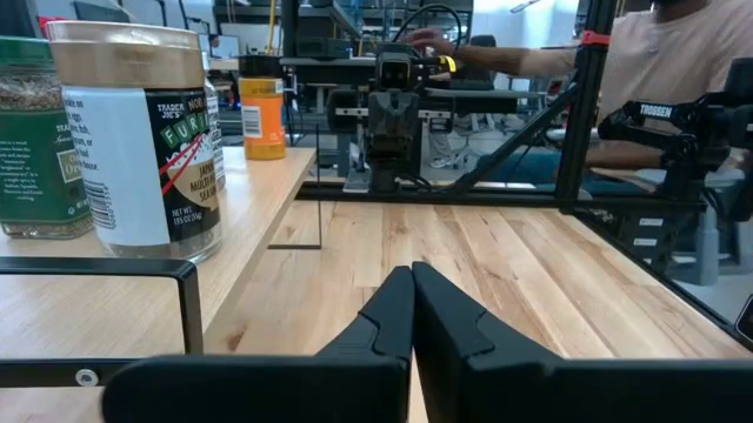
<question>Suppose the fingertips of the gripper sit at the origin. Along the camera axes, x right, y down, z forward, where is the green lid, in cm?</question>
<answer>[-19.7, -10.5, 8.9]</answer>
